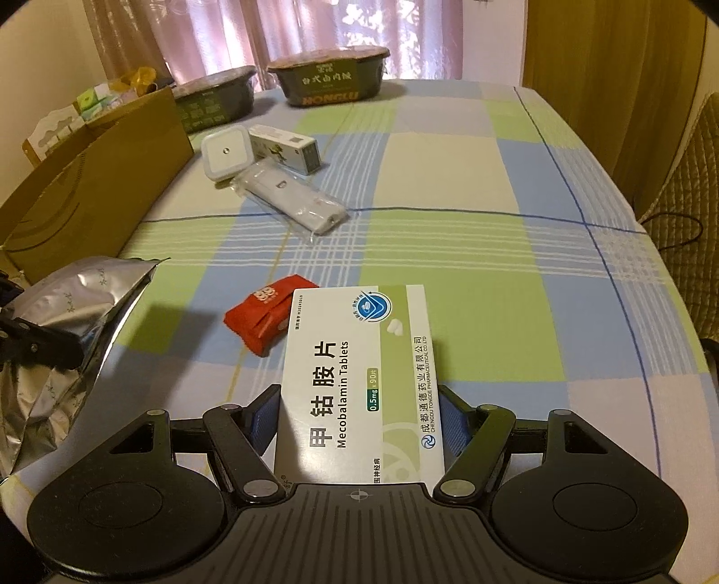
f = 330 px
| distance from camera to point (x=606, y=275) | 236 millimetres. |
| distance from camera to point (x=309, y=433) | 119 millimetres. |
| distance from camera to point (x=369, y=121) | 441 millimetres. |
